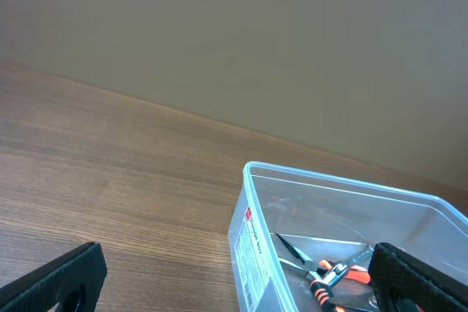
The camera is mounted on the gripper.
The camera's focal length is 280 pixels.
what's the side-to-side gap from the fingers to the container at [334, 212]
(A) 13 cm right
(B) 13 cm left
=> A
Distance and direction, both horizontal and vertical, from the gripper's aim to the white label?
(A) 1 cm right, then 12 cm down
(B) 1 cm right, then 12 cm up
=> A
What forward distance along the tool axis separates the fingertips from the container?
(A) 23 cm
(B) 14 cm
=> A
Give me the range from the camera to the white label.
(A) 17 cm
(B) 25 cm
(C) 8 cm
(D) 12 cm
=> B
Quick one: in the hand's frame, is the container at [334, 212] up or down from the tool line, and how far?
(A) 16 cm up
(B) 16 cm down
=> B
